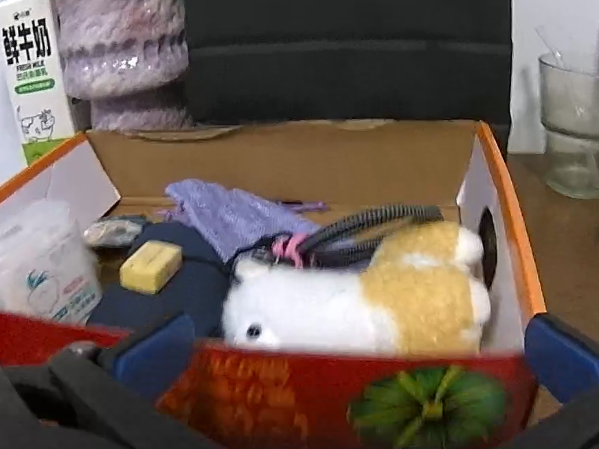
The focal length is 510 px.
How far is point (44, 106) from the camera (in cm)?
44.4
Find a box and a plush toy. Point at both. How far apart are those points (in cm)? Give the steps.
Box: pixel (258, 401), depth ≈ 18.1 cm
Plush toy: pixel (419, 299), depth ≈ 20.6 cm
Offset across the image ≈ 7.2 cm
Depth offset = 20.6 - 18.1 = 2.5 cm
Distance = √(offset across the image² + depth offset²) = √(7.2² + 2.5²) = 7.6 cm
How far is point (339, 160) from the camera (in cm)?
38.2
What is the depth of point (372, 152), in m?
0.38
